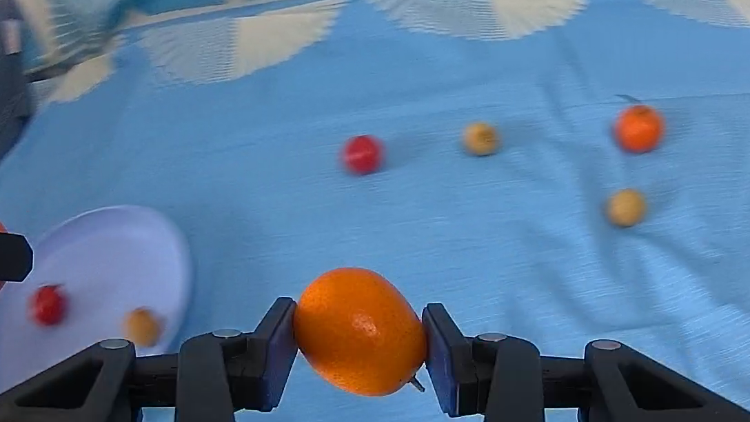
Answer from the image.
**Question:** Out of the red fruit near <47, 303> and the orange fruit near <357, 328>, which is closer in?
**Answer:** The orange fruit

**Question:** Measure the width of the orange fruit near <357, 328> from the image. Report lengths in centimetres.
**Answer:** 2.9 centimetres

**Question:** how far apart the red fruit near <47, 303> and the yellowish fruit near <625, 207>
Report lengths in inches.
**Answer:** 16.8 inches

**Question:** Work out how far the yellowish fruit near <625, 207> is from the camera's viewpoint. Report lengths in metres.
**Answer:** 0.315 metres

